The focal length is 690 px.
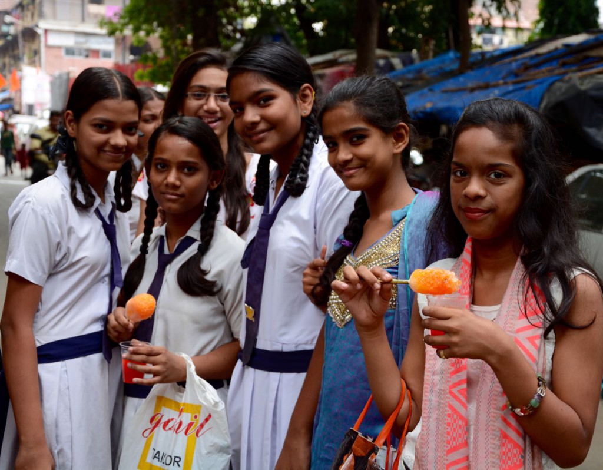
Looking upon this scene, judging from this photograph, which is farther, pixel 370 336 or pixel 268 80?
pixel 268 80

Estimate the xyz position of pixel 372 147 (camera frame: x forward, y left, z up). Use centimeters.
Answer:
(236, -24, 30)

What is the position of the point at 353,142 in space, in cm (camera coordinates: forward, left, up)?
(238, -18, 32)

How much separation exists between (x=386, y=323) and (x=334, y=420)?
37cm

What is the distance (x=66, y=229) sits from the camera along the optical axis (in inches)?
108

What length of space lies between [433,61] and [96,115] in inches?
522

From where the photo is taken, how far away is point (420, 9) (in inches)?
714

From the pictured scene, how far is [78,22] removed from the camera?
2149 inches

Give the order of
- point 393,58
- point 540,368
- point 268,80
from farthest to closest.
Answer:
1. point 393,58
2. point 268,80
3. point 540,368

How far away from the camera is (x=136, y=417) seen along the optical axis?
8.89ft

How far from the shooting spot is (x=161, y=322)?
2.86m

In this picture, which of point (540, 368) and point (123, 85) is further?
point (123, 85)

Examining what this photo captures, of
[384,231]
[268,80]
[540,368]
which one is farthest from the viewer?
[268,80]

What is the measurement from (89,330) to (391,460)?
138 cm

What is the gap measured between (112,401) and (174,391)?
1.35 feet

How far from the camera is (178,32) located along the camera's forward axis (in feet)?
56.1

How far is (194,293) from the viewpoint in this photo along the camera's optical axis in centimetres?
283

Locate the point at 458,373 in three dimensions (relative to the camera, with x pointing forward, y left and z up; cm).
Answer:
(186, -42, -37)

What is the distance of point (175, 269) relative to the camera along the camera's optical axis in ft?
9.58

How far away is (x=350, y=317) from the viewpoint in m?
2.27

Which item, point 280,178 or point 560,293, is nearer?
point 560,293

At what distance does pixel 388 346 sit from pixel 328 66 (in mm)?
14580

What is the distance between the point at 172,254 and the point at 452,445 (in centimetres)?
156
